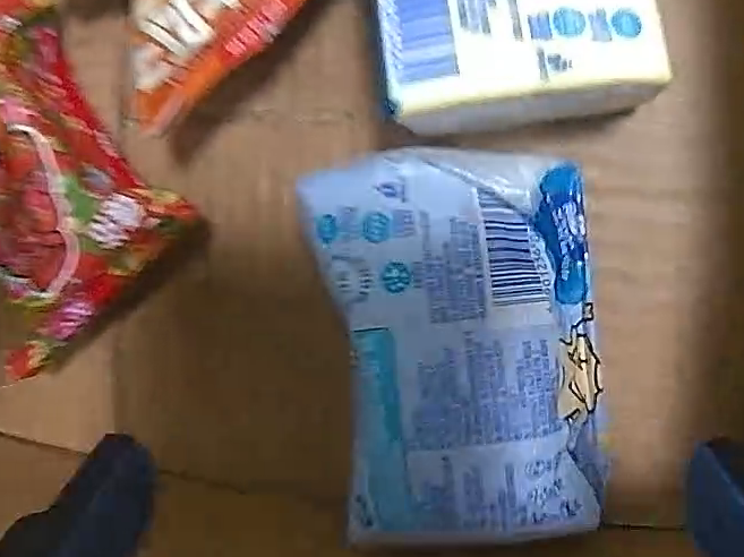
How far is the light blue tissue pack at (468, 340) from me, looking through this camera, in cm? 14.6 centimetres
